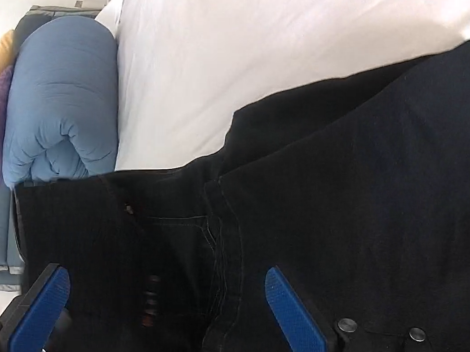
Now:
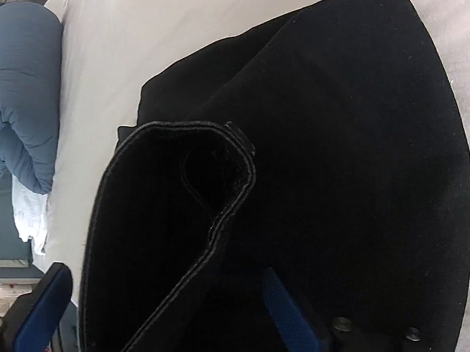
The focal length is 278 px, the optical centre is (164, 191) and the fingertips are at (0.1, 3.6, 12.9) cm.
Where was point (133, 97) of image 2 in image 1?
[211, 119]
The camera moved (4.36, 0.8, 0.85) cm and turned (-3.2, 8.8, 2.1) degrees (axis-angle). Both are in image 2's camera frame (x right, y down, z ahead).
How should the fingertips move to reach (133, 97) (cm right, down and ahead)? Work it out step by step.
Same point in image 1: (211, 119)
Lens distortion: too large to triangulate
Depth ≈ 31.0 cm
Right of the camera ≈ -3.7 cm
Down from the camera ≈ -11.0 cm
Offset = (right, down, depth) - fingertips = (-3.7, -11.0, 31.0) - (0.1, 3.6, 12.9) = (-3.8, -14.6, 18.1) cm
Would the fingertips close on that exact spot? no
